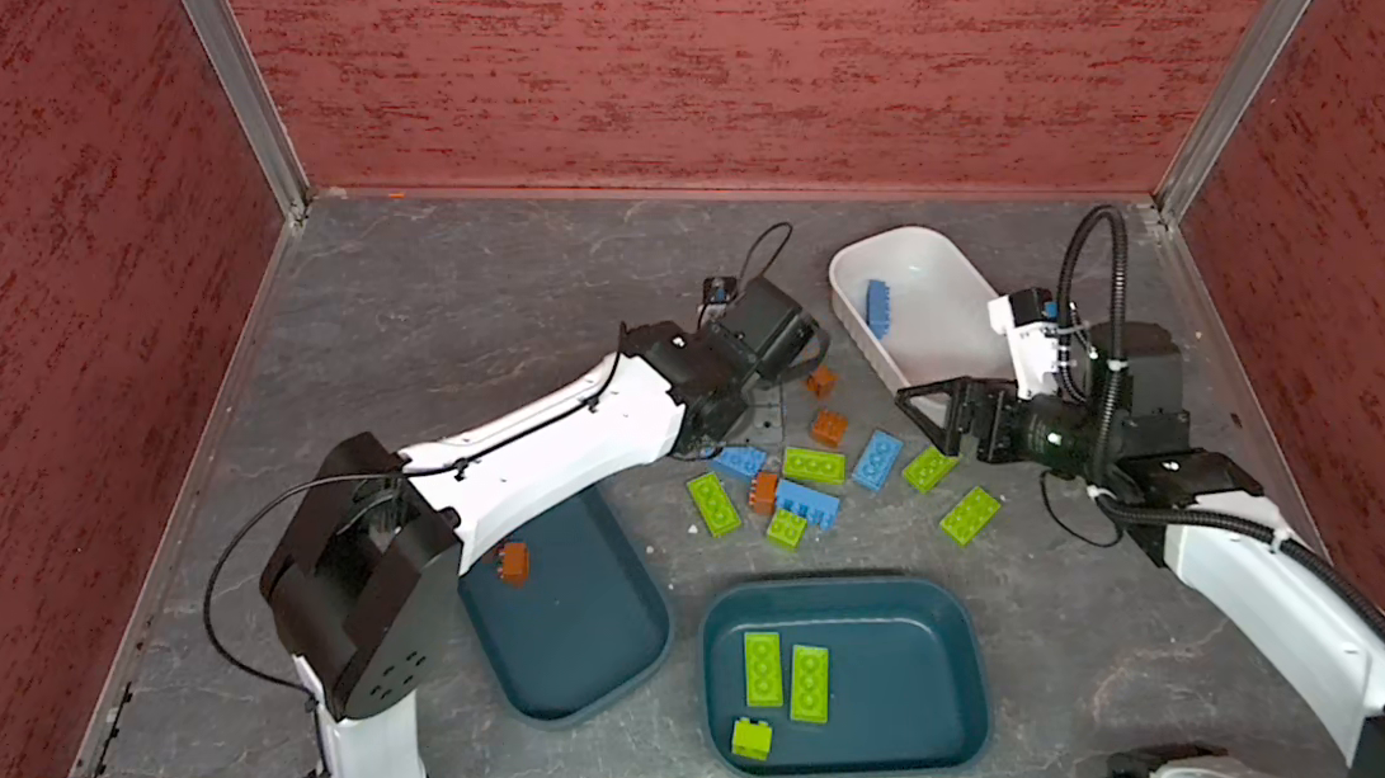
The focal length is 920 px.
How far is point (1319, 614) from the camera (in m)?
0.499
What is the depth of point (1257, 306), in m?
1.119
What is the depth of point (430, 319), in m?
1.116
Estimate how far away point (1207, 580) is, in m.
0.576
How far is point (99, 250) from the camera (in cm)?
86.9
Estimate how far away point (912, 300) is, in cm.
114.8
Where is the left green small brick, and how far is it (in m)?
(748, 739), 0.787 m
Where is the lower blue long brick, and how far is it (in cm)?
(814, 507), 93.0 cm
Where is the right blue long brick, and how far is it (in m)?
(882, 451), 0.997 m
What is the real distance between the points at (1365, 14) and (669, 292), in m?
0.801
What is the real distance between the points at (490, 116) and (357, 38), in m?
0.182
